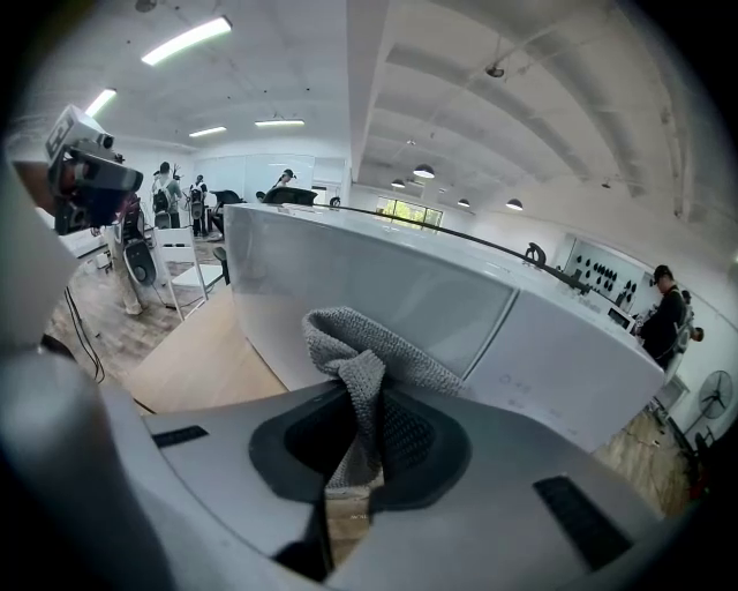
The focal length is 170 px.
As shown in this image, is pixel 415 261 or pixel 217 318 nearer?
pixel 415 261

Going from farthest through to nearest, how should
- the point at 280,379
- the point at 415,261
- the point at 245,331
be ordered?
the point at 245,331
the point at 280,379
the point at 415,261

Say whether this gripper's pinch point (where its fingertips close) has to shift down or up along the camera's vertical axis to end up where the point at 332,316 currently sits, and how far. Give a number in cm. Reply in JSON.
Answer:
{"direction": "up", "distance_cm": 3.8}

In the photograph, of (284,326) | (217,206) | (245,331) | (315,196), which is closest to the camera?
(284,326)

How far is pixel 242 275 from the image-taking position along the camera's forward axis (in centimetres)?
21.0

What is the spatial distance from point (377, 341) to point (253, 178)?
6360 millimetres

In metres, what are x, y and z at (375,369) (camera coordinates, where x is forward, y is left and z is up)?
(0.098, -0.005, -0.045)

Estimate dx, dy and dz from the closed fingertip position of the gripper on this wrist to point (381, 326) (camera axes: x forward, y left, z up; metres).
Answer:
(0.001, -0.016, 0.033)

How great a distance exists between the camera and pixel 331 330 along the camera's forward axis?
114 mm

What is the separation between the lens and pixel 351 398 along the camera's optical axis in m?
0.091

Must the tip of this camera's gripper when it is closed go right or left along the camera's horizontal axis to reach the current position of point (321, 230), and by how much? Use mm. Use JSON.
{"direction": "left", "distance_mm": 25}

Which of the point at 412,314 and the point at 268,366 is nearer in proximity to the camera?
the point at 412,314

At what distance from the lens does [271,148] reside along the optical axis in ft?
12.393

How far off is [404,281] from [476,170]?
21.860 ft

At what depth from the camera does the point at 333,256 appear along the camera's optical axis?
114 mm

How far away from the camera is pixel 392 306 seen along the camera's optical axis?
0.103m

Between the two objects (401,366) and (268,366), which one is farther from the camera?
(268,366)

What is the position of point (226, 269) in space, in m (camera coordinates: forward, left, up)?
(1.022, 0.983, 0.171)

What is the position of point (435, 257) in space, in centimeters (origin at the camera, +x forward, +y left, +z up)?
(8.4, -3.4, 1.8)

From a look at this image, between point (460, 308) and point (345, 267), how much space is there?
73 mm

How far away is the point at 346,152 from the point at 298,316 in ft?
18.732

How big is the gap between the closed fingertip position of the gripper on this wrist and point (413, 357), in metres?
0.039

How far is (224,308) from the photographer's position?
38.5 cm

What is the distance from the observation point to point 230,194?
1063mm

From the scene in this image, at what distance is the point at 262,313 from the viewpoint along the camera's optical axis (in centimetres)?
19.9

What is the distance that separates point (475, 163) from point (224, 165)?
24.931 feet

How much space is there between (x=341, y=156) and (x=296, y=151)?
131.6 cm
